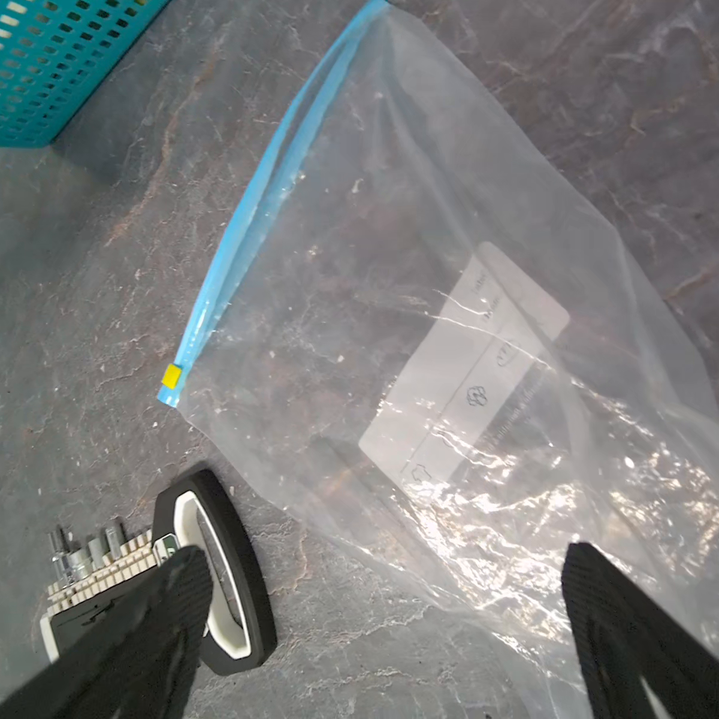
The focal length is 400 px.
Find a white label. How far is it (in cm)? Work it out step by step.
Pixel: (479, 350)
Edge pixels: (403, 488), (533, 281)
Size in pixels = sqrt((533 - 403)^2 + (488 - 281)^2) = 244 px
Real size ≈ 12.7 cm
Depth = focal length * real size / size in pixels = 400 * 12.7 / 244 = 20.8 cm
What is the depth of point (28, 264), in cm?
38.5
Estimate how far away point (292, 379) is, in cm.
26.1
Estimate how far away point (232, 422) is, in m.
0.28
